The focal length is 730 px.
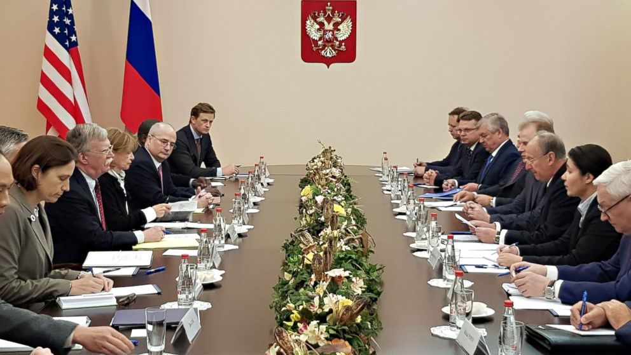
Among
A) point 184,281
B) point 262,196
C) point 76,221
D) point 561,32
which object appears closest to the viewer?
point 184,281

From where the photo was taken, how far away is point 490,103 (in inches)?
367

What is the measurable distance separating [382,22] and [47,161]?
6.83 m

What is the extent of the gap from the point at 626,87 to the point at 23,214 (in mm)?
8275

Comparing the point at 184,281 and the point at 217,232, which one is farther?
the point at 217,232

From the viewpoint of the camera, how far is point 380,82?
933 cm

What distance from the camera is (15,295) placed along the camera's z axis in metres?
2.71

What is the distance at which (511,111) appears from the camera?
9.30 m

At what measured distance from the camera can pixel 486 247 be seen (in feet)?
12.9

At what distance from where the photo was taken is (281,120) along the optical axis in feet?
30.7

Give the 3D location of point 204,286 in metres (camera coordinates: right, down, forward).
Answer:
(-0.46, 0.46, 3.06)

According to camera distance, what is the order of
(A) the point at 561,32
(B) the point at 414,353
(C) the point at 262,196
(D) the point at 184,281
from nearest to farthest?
(B) the point at 414,353, (D) the point at 184,281, (C) the point at 262,196, (A) the point at 561,32

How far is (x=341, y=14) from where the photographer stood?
923 centimetres

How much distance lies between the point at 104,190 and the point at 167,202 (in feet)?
3.55

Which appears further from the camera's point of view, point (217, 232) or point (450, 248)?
point (217, 232)

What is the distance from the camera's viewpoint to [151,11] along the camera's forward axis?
9.12 m

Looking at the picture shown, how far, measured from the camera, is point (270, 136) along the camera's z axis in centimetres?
939

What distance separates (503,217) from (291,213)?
4.66 ft

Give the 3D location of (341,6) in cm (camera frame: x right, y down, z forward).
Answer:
(32, -216, 922)

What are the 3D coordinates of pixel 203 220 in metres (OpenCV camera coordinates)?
(-0.73, 0.28, 4.75)

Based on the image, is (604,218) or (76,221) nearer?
(604,218)

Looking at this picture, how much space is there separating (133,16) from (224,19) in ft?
3.76

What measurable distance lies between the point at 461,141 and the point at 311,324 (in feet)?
19.4
